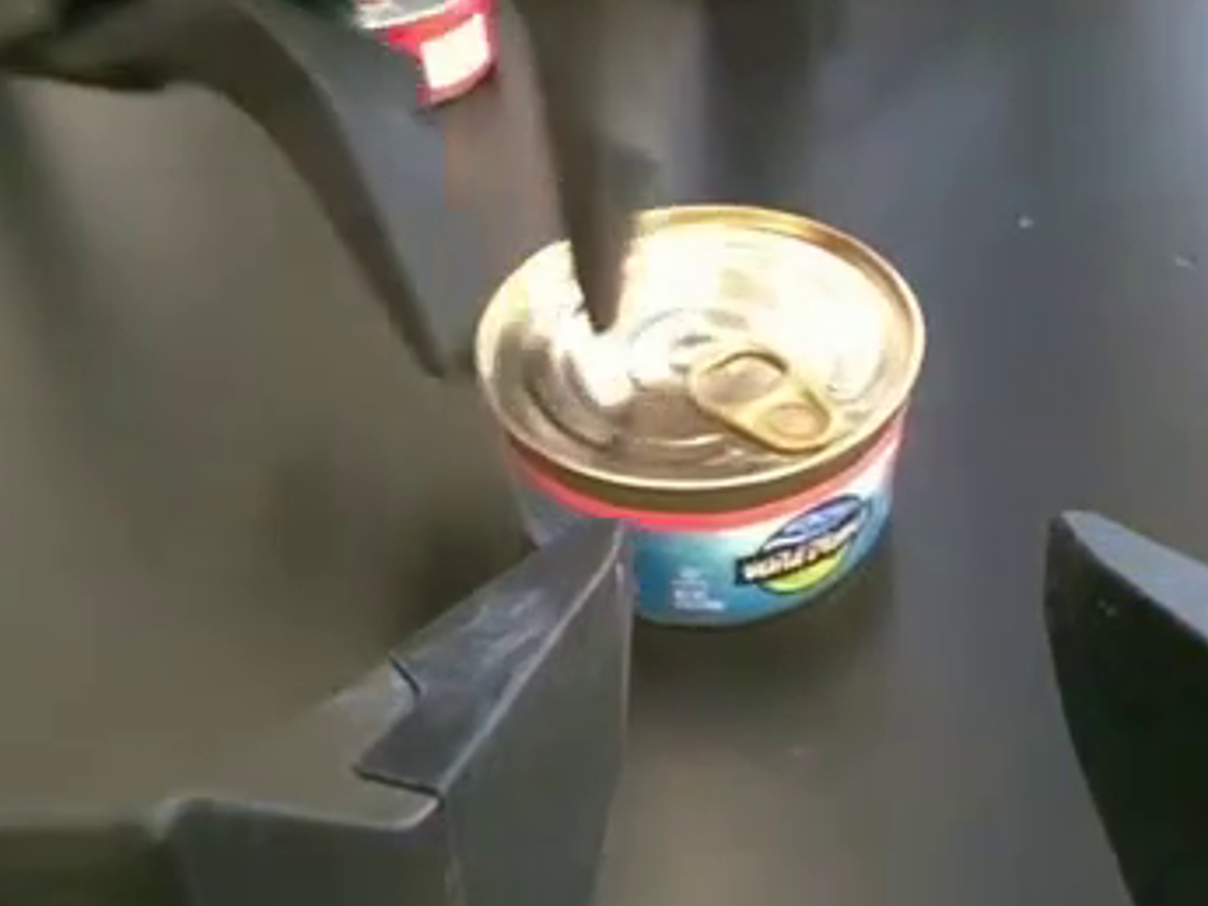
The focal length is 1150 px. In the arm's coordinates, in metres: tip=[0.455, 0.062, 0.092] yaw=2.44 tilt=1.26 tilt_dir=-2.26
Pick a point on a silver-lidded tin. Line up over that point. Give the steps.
Silver-lidded tin: pixel (698, 418)
Where the gripper would land: below the image
Error right in the image: about -0.021 m
Error up in the image: about 0.076 m
Image right, in the arm's axes = (cos(yaw), sin(yaw)) = (cos(2.44), sin(2.44)) = (-0.764, 0.645)
Image up, in the arm's axes = (-sin(yaw), cos(yaw)) = (-0.645, -0.764)
Move = error right * image right + error up * image up = -0.021 * (-0.764, 0.645) + 0.076 * (-0.645, -0.764) = (-0.033, -0.072) m
Goal = tip + move = (0.455, 0.062) + (-0.033, -0.072) = (0.422, -0.010) m
Distance to move = sqrt((-0.033)^2 + (-0.072)^2) = 0.079 m
Lined up already (within 0.02 m)? 0.079 >= 0.02, so no
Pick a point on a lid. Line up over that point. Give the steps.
Lid: pixel (726, 309)
Where the gripper would land: below the image
Error right in the image: about -0.017 m
Error up in the image: about 0.101 m
Image right, in the arm's axes = (cos(yaw), sin(yaw)) = (cos(2.44), sin(2.44)) = (-0.764, 0.645)
Image up, in the arm's axes = (-sin(yaw), cos(yaw)) = (-0.645, -0.764)
Move = error right * image right + error up * image up = -0.017 * (-0.764, 0.645) + 0.101 * (-0.645, -0.764) = (-0.052, -0.088) m
Goal = tip + move = (0.455, 0.062) + (-0.052, -0.088) = (0.403, -0.026) m
Distance to move = sqrt((-0.052)^2 + (-0.088)^2) = 0.102 m
Lined up already (within 0.02 m)? 0.102 >= 0.02, so no
